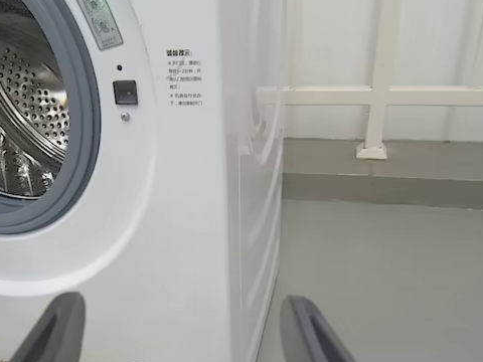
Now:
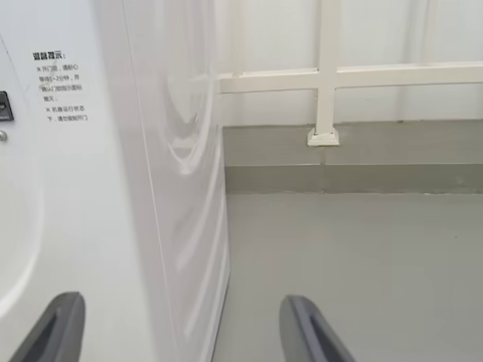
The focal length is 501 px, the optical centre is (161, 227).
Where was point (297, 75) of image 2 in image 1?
[350, 92]
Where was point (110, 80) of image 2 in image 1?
[224, 75]
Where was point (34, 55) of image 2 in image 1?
[167, 52]
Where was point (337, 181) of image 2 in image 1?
[383, 193]
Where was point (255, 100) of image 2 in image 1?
[308, 112]
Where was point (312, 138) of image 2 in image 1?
[361, 151]
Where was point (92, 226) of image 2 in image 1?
[191, 195]
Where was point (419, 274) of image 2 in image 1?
[458, 280]
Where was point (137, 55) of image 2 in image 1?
[240, 58]
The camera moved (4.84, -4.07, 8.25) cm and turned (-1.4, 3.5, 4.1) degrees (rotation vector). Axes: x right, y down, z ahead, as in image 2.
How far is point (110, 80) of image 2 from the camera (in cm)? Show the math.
Match in image 1: (224, 75)
Lens distortion: small
Without the rotation = (224, 75) rotated by (1.4, -3.5, -4.1) degrees = (182, 59)
Parallax in x = 182 − 110 = 72 px
Pixels from centre = 182 − 161 = 21 px
Depth = (focal length × move right − pixels from centre × move ahead) ÷ parallax = (501 × 4.84 − 21 × 8.25) ÷ 72 = (2424.84 − 173.25) ÷ 72 = 2251.59 ÷ 72 = 31.3 cm
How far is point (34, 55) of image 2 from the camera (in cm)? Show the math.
Match in image 1: (167, 52)
Lens distortion: small
Without the rotation = (167, 52) rotated by (1.4, -3.5, -4.1) degrees = (123, 39)
Parallax in x = 123 − 34 = 89 px
Pixels from centre = 123 − 161 = -38 px
Depth = (focal length × move right − pixels from centre × move ahead) ÷ parallax = (501 × 4.84 − (-38) × 8.25) ÷ 89 = (2424.84 − (-313.5)) ÷ 89 = 2738.34 ÷ 89 = 30.8 cm
